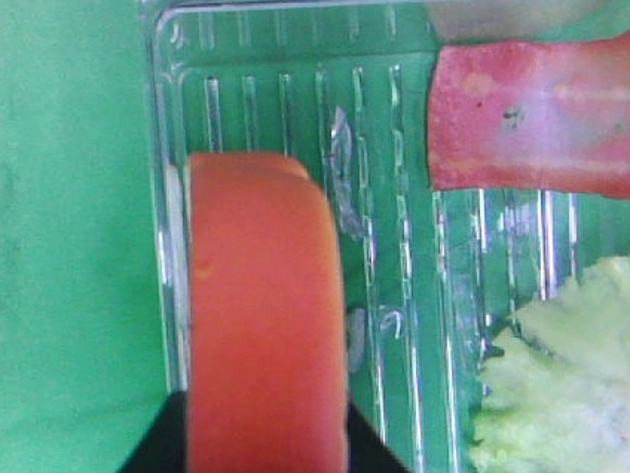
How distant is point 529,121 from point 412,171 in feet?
0.126

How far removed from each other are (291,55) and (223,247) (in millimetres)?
140

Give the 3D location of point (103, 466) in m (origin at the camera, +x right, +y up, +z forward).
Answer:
(-0.062, -0.068, 0.212)

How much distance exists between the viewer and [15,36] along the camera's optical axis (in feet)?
0.663

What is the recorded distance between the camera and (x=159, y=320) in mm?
213

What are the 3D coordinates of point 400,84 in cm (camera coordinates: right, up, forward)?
(2.5, 4.5, 22.2)

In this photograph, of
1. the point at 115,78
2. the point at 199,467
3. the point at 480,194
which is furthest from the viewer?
the point at 480,194

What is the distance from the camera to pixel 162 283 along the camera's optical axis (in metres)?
0.212

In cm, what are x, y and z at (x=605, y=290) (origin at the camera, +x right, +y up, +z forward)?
(8.0, -1.5, 21.2)

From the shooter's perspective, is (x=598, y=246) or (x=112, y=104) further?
(x=598, y=246)

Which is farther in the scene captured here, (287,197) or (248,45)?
(248,45)

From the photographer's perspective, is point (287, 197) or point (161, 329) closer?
point (287, 197)

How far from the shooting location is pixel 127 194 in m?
0.210

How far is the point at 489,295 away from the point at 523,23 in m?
0.080

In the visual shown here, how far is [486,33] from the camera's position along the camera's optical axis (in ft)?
0.722

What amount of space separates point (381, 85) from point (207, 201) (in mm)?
141

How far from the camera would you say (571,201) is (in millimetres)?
232

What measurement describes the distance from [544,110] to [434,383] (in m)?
0.089

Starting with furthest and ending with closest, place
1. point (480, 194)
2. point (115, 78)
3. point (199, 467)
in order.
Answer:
point (480, 194) > point (115, 78) > point (199, 467)

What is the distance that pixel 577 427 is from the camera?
220mm

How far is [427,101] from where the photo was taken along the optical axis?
0.223m

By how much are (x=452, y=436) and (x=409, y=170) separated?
0.272 ft

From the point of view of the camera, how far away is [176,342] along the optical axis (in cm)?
21.4
